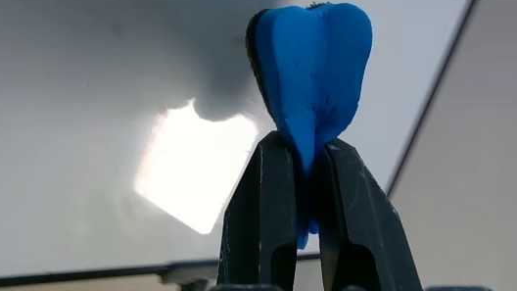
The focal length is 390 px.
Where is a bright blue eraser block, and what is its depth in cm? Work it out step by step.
Position in the image: (314, 74)
Endpoints: (305, 8), (324, 144)
Size in pixels = sqrt((324 - 305)**2 + (144 - 8)**2) = 137 px
Real size ~ 4.0 cm
Depth = focal length * real size / size in pixels = 390 * 4.0 / 137 = 11.4 cm
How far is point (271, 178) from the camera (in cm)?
9.9
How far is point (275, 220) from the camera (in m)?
0.087
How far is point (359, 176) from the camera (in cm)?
10.0
